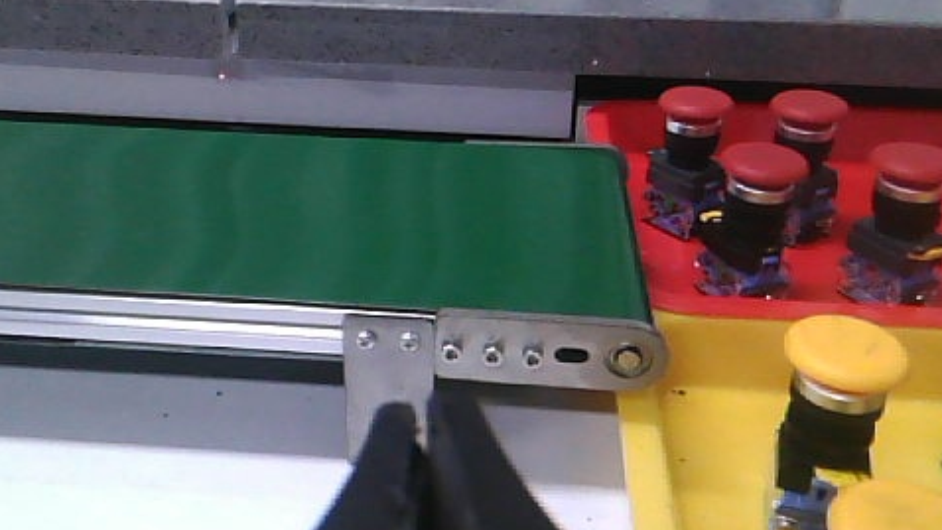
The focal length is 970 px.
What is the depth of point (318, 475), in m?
0.37
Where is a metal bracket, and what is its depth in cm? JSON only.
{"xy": [389, 349], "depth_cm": 34.8}
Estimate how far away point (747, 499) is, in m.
0.36
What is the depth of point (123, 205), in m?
0.41
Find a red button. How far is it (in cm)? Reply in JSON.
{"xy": [761, 164], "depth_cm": 43.3}
